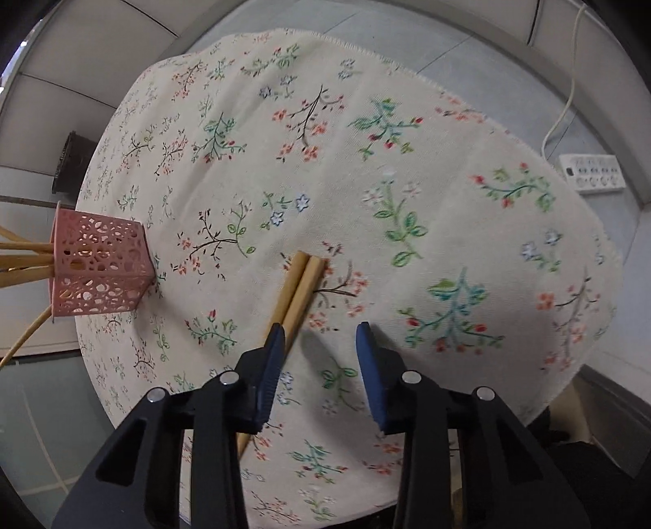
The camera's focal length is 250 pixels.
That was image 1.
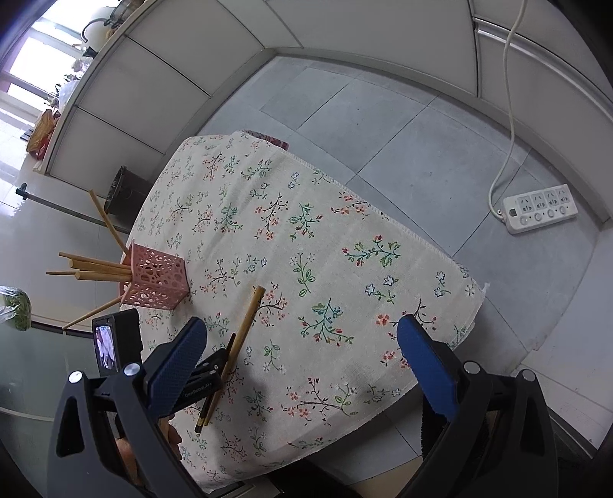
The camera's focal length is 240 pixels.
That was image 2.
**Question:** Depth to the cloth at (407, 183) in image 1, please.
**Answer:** about 12.2cm

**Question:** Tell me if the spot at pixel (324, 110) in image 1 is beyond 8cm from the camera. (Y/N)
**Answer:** Y

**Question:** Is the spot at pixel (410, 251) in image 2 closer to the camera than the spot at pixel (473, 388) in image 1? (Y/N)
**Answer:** N

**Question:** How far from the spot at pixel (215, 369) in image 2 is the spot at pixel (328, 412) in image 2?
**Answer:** about 14.3cm

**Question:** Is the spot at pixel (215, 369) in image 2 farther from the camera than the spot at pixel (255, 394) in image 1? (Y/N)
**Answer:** Y

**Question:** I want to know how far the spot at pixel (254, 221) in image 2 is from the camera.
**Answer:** about 30.2cm

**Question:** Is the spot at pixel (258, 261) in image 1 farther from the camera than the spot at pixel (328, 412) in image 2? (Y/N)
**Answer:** N

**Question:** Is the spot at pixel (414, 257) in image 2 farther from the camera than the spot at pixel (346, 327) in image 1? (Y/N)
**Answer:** Y

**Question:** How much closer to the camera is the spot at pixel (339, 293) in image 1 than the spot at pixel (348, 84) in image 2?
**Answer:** 51.3cm

